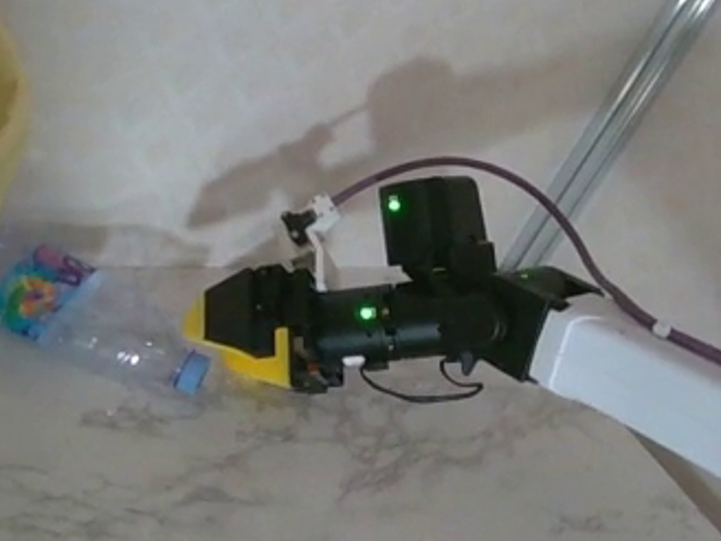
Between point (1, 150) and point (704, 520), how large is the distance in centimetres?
74.9

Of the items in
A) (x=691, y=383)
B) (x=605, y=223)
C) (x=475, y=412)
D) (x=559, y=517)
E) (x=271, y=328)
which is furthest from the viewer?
(x=605, y=223)

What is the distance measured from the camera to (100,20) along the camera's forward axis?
584mm

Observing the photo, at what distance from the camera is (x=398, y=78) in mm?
761

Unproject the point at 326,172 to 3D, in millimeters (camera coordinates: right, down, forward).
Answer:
(-32, -90, 797)

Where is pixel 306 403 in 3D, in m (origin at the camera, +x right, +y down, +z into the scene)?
(-0.045, 0.110, 0.710)

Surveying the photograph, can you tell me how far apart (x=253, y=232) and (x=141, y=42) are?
0.239m

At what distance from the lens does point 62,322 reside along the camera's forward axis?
610mm

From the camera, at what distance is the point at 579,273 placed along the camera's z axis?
1011mm

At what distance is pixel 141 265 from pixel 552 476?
1.356 feet

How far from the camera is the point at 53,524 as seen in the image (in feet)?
1.709

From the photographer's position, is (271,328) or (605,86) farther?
(605,86)

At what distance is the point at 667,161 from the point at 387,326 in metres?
0.473

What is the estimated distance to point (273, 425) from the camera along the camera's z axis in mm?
674

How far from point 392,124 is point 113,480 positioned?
1.337 ft

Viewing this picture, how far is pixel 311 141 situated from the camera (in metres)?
0.761

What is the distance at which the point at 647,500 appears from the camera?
31.74 inches

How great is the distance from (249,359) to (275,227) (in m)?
0.192

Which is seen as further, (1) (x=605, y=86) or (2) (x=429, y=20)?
(1) (x=605, y=86)

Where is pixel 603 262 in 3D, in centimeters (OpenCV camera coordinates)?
(27.5, -0.9, 98.5)

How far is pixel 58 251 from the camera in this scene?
65.0cm

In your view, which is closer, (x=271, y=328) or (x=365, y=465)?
(x=271, y=328)

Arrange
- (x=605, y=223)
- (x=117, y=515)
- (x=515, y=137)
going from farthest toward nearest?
(x=605, y=223)
(x=515, y=137)
(x=117, y=515)
